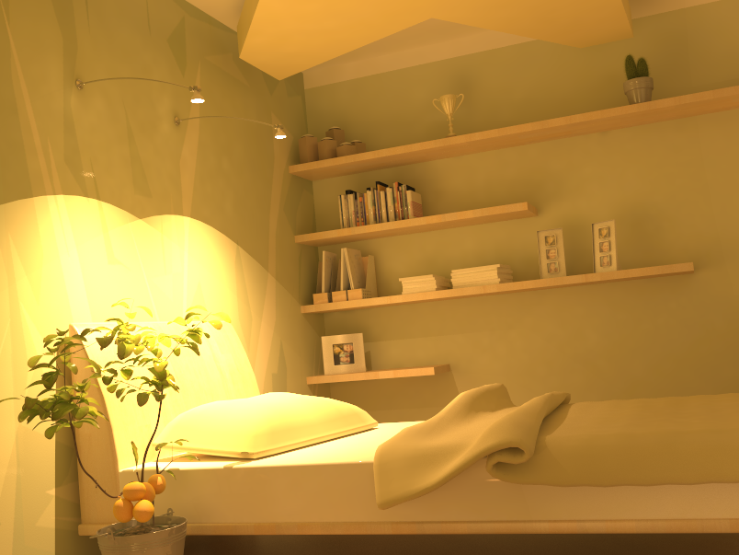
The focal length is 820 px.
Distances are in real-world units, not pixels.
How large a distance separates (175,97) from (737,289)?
287cm

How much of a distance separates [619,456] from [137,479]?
1.55 meters

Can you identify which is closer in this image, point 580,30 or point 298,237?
point 580,30

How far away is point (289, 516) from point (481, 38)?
3.08 m

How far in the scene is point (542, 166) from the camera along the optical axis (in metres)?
4.43

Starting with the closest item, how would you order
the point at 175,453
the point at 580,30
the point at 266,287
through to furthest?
the point at 175,453, the point at 580,30, the point at 266,287

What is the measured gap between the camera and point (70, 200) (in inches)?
117

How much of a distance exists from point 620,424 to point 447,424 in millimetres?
572

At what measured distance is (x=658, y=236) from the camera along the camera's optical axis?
4.19 meters

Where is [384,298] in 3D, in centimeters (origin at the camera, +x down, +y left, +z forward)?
(12, -8, 442)

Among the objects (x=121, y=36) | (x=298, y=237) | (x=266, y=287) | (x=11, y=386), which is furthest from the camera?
(x=298, y=237)

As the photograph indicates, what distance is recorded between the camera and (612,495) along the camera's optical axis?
2.14 meters

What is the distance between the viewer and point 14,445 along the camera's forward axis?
2609mm

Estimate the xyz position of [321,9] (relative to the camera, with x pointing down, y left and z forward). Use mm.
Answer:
(-1133, 204, 3485)

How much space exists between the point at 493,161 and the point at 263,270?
141 cm

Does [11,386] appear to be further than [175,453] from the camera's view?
No

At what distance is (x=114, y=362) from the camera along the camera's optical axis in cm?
254

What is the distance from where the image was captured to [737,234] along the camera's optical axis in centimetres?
405

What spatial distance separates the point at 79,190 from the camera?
9.95 ft

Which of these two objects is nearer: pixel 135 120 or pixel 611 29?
pixel 135 120

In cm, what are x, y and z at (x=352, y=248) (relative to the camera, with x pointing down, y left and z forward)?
(-17, 10, 483)

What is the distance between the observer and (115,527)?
249cm

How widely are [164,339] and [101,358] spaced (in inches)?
10.6
